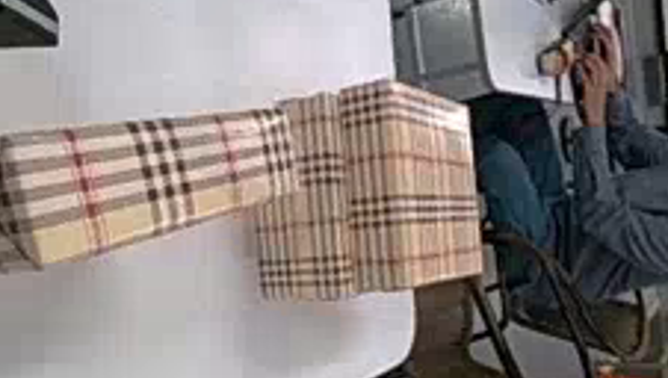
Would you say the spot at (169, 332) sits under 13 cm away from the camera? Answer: nope
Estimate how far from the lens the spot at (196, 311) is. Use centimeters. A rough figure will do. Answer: 31 cm
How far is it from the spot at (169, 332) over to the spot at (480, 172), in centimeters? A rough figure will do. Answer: 140 cm
